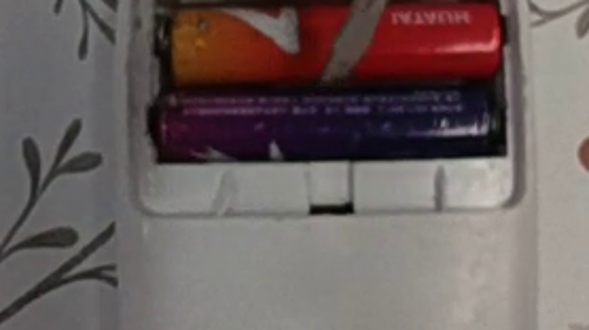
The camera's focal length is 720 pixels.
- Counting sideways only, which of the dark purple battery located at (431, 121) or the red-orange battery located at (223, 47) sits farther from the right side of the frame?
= the red-orange battery
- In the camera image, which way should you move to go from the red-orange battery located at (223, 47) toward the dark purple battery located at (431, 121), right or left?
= right
